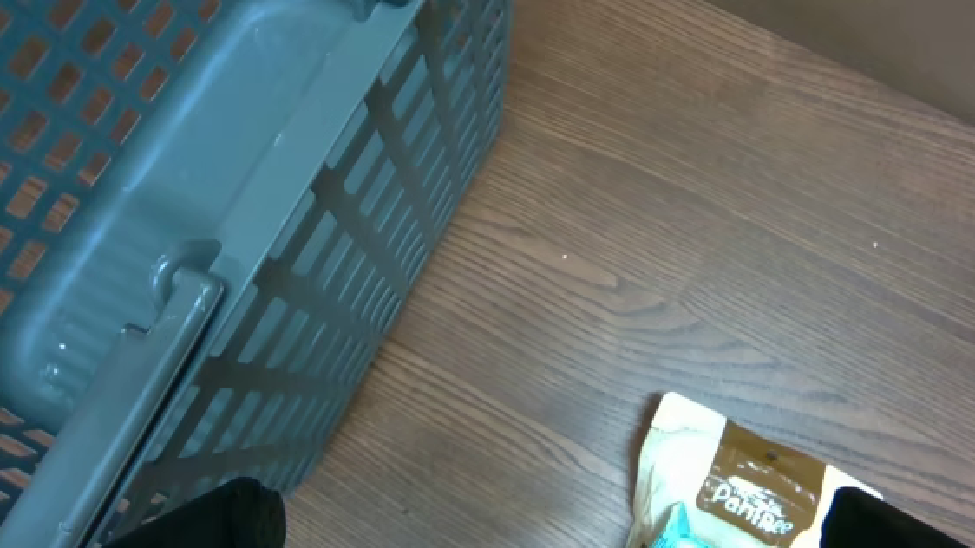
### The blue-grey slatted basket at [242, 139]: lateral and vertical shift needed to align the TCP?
Shift it 9.0in left and 0.2in up.

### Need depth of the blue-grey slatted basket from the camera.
The blue-grey slatted basket sits about 16.5in away.

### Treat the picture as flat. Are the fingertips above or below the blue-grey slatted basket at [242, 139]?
The fingertips appear below the blue-grey slatted basket at [242, 139] in the picture.

